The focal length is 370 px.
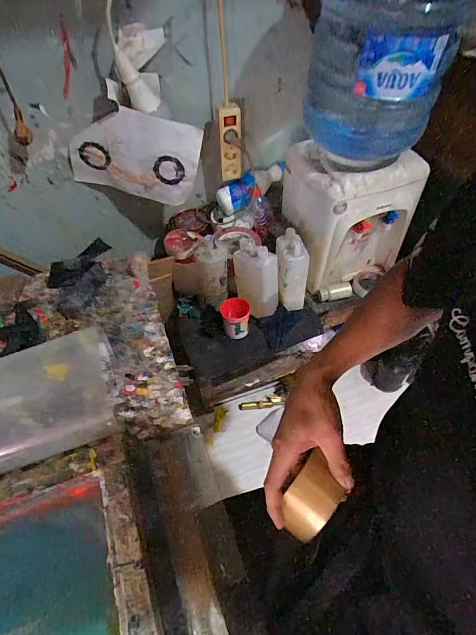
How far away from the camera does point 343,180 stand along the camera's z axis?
0.79m

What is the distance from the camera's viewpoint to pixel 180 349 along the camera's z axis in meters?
1.01

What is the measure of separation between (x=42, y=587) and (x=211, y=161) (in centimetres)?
94.2

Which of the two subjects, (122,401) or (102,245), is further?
(102,245)

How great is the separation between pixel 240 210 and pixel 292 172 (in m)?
0.19

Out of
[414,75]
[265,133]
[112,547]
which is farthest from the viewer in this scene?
[265,133]

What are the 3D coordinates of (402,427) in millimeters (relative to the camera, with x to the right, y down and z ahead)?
(196, 131, 441)

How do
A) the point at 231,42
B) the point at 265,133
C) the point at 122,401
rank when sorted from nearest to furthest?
the point at 122,401
the point at 231,42
the point at 265,133

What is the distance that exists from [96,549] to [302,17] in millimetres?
1103

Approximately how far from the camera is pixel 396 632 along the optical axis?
0.36 m

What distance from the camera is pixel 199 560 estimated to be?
42.1 cm

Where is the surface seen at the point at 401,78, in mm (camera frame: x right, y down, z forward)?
(283, -414, 642)

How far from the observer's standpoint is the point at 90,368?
1.862 feet

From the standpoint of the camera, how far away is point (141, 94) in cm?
77.0

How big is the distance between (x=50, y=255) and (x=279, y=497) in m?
0.92

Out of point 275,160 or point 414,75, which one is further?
point 275,160

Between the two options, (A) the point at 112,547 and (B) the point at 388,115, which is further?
(B) the point at 388,115

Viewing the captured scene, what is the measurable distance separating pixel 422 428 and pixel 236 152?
29.94 inches

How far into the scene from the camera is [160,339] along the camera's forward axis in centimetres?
60.5

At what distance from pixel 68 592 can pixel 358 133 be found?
85.0 centimetres

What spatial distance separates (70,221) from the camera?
3.156 feet

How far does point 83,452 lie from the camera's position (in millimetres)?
453

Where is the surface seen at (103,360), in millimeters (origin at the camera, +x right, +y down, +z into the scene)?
(-210, 67, 576)
